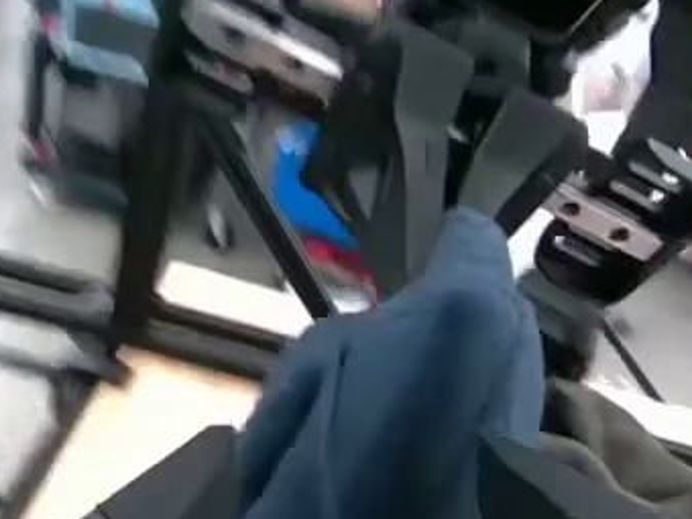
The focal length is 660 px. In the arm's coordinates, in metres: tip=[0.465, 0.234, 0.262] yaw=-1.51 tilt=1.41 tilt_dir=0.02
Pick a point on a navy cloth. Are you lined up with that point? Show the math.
Navy cloth: at (397, 424)
Spot straight below the gripper: (356, 477)
Gap right in the picture ≈ 0.005 m
Gap up in the picture ≈ 0.006 m
Picture right, in the arm's axes = (cos(yaw), sin(yaw)) = (cos(-1.51), sin(-1.51)) = (0.061, -0.998)
Picture up, in the arm's axes = (-sin(yaw), cos(yaw)) = (0.998, 0.061)
Move = gap right · picture right + gap up · picture up = 0.005 · (0.061, -0.998) + 0.006 · (0.998, 0.061) = (0.006, -0.005) m
New position = tip + move = (0.465, 0.234) + (0.006, -0.005) = (0.471, 0.229) m
Distance to move = √(0.006² + (-0.005)²) = 0.008 m
Lined up (within 0.02 m)? 0.008 < 0.02, so yes
